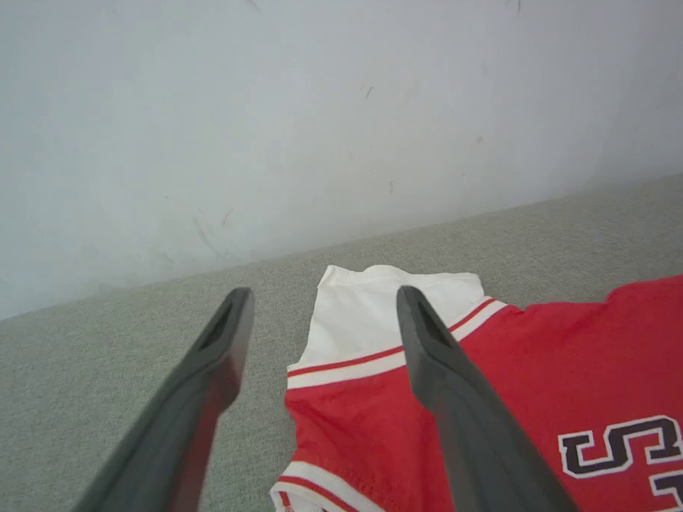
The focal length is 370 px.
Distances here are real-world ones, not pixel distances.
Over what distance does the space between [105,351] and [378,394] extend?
238 millimetres

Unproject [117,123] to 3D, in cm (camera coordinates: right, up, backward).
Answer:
(-24.8, 14.7, -39.5)

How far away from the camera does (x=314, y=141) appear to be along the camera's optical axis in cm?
45.7

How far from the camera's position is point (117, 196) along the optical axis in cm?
44.7

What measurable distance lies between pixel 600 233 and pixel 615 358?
0.533ft

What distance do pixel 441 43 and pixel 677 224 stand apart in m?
0.309

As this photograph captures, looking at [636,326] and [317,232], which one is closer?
[636,326]

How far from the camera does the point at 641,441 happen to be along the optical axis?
19.4 cm

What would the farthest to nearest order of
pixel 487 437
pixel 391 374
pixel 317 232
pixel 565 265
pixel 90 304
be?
1. pixel 317 232
2. pixel 90 304
3. pixel 565 265
4. pixel 391 374
5. pixel 487 437

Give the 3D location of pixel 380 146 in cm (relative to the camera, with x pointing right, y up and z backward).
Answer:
(5.0, 14.4, -48.1)

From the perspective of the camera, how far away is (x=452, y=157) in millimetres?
515

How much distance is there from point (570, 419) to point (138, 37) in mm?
475

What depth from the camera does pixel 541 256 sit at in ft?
1.092

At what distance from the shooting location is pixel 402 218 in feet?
1.839

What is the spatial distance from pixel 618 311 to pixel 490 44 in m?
0.337

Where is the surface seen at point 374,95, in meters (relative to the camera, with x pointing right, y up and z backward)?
(0.038, 0.193, -0.438)

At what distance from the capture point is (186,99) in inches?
15.63

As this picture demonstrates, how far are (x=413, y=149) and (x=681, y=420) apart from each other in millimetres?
389

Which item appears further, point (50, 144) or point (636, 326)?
point (50, 144)

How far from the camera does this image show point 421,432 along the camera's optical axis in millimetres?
208

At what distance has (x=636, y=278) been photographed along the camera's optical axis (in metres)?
0.296

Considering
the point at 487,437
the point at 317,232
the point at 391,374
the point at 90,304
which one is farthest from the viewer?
the point at 317,232

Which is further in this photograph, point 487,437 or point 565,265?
point 565,265
